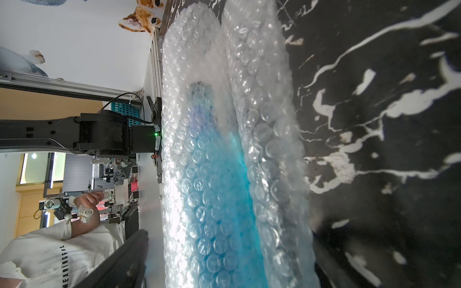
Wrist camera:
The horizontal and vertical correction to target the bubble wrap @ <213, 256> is 0.3 inches to the left and 0.7 inches down.
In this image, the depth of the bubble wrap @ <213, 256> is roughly 4.1 inches.
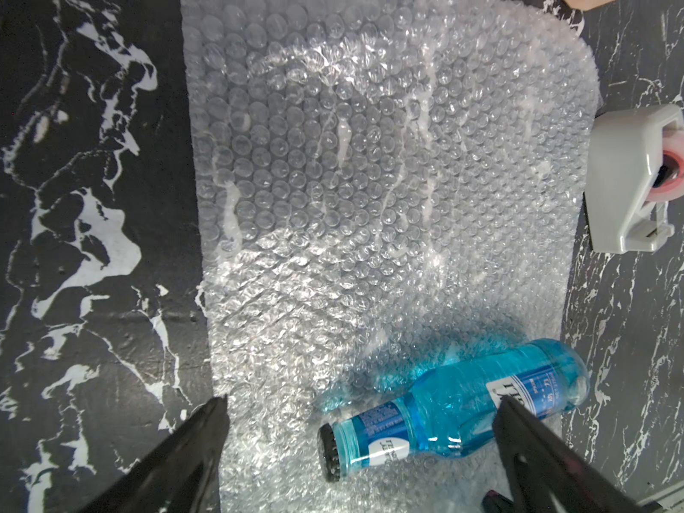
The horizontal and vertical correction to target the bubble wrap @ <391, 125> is 0.7 inches to the right and 2.9 inches up.
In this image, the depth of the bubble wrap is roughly 7.1 inches.
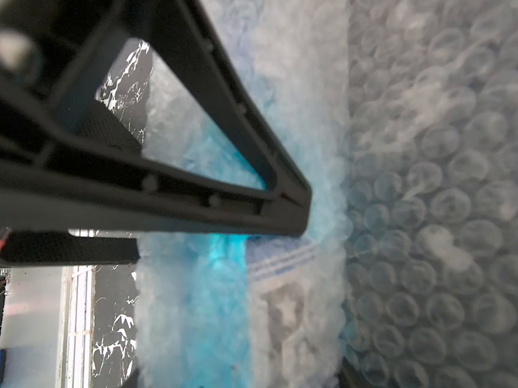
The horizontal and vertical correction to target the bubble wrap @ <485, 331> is 2.7 inches to the right and 1.1 inches up.
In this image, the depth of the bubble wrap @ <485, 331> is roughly 2.9 inches.
